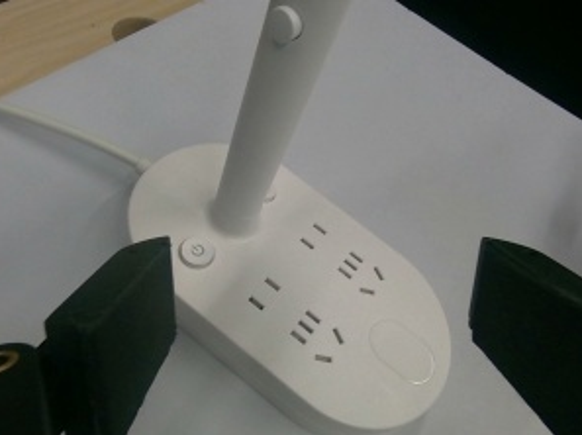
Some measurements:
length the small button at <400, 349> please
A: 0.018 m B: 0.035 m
B
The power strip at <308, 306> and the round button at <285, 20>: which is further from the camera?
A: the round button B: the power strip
B
